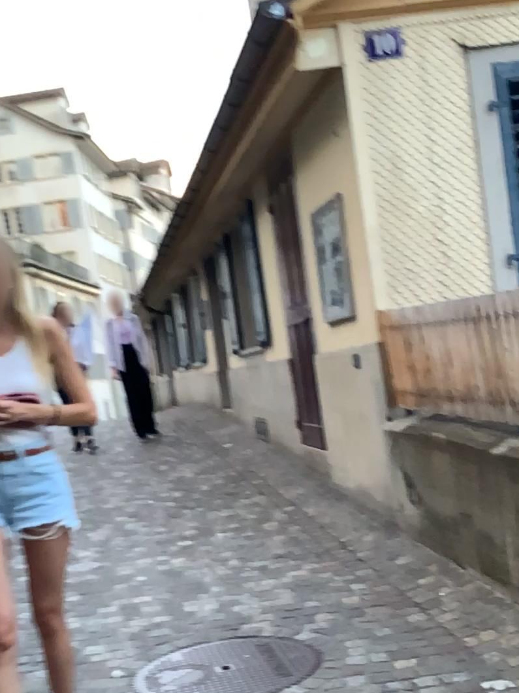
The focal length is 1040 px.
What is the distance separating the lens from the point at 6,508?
3099 millimetres

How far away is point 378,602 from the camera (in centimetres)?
461

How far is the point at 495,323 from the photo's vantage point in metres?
4.29

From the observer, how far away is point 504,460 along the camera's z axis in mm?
4172

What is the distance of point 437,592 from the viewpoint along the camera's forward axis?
4.63m

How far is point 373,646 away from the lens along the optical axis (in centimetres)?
402

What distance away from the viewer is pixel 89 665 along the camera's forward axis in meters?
4.14
